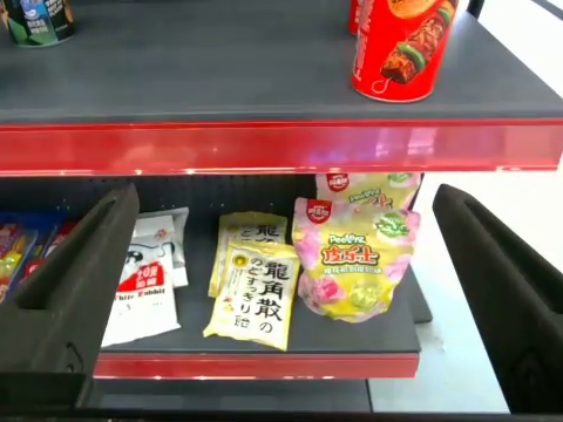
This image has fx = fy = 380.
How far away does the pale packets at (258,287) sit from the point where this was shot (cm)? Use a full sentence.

In camera coordinates, the pale packets at (258,287) has a depth of 67.3 centimetres.

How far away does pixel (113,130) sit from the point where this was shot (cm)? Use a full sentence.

In camera coordinates, pixel (113,130) has a depth of 27.6 centimetres.

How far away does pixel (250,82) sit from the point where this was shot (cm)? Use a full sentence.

In camera coordinates, pixel (250,82) has a depth of 32.5 centimetres.

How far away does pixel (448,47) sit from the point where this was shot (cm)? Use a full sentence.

In camera coordinates, pixel (448,47) has a depth of 38.7 centimetres.

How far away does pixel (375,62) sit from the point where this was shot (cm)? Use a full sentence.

In camera coordinates, pixel (375,62) has a depth of 28.6 centimetres.

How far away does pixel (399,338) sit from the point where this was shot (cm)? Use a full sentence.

In camera coordinates, pixel (399,338) has a depth of 66.1 centimetres.

